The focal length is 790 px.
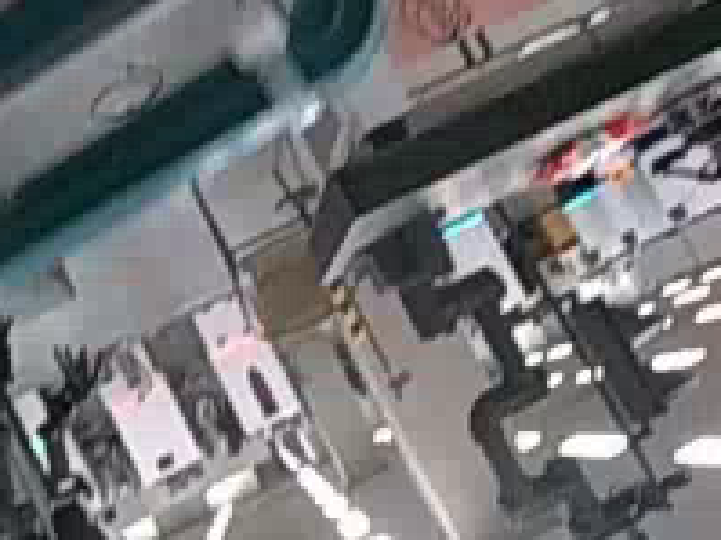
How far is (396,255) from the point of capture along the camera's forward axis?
5.590 ft

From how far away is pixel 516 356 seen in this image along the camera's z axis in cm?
174.4

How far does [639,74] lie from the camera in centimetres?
151.0

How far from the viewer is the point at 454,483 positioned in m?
5.636

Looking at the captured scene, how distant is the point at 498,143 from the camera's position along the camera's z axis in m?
1.461

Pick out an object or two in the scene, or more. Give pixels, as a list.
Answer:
- teal handle [48,226]
